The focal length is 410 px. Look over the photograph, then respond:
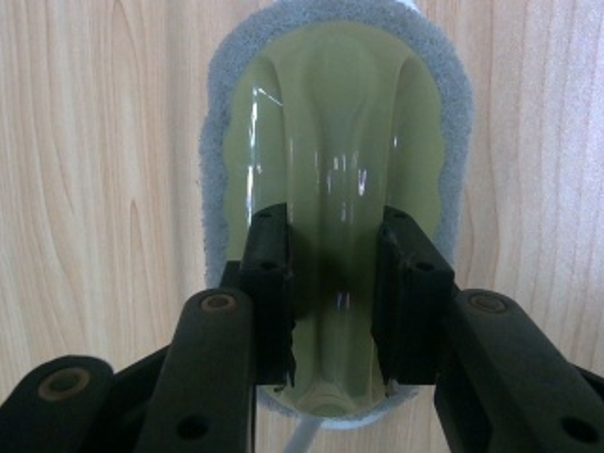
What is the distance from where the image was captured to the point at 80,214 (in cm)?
22.6

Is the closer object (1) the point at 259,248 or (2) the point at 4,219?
(1) the point at 259,248

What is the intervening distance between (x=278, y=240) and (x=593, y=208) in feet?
0.389

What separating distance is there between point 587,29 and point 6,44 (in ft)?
0.888

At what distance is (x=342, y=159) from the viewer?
0.092 meters

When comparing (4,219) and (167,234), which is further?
(4,219)

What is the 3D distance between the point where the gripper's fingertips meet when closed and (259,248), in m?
0.033

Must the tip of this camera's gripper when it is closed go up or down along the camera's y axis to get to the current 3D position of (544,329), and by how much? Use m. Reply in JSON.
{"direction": "down", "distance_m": 0.031}

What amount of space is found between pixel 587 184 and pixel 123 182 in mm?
203

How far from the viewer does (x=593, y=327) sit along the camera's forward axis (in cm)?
15.0

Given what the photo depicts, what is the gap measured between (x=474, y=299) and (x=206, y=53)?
0.156 m

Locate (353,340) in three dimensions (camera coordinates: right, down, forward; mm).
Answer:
(12, 27, 97)

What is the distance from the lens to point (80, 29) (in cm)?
20.0

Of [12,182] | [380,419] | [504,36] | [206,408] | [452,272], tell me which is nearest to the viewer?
[206,408]

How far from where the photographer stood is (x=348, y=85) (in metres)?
0.091

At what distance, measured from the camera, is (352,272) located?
9.5 cm

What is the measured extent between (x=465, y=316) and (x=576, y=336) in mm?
114

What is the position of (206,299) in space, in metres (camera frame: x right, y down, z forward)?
(-0.017, 0.013, 0.074)

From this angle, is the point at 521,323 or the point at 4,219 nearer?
the point at 521,323

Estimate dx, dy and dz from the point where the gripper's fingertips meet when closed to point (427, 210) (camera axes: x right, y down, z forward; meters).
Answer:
(0.029, -0.012, 0.004)

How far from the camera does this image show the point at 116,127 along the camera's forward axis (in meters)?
0.205

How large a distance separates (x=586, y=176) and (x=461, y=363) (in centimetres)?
10.8

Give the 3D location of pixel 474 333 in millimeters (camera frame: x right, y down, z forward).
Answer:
(27, 17, 66)

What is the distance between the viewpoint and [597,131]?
0.137 meters

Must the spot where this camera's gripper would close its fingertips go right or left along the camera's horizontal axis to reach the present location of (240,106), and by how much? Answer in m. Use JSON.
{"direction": "left", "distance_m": 0.023}

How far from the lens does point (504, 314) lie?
0.230ft

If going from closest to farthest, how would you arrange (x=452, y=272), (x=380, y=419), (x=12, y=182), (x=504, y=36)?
(x=452, y=272)
(x=504, y=36)
(x=380, y=419)
(x=12, y=182)
